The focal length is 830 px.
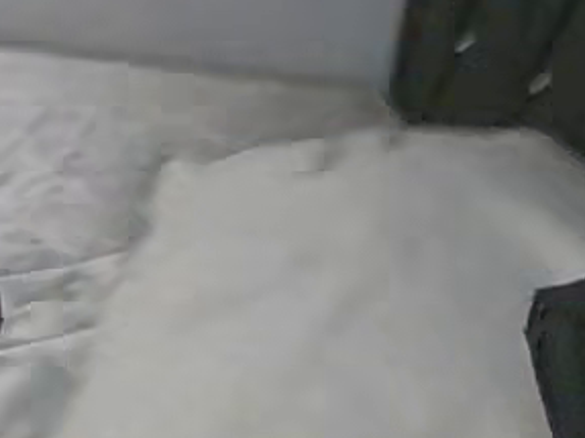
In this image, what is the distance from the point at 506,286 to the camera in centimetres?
33.8

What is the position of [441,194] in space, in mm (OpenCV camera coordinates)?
(75, -12, 435)

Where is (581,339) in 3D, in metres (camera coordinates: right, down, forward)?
(0.032, 0.014, 0.097)

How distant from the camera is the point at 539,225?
0.393m

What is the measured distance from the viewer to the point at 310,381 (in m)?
0.296

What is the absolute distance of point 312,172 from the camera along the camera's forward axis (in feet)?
1.544

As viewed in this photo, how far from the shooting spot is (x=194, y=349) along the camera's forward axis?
329mm

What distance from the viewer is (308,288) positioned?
356 millimetres

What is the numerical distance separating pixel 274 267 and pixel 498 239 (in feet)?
0.327

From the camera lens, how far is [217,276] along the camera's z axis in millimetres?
382

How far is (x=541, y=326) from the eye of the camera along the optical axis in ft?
0.356

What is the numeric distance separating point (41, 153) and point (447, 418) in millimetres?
766

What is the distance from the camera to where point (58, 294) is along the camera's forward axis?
2.096 ft

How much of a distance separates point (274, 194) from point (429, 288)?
13.4 cm

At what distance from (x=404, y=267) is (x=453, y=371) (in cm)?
7.9

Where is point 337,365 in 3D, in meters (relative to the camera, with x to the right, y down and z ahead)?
(0.016, 0.053, 0.299)
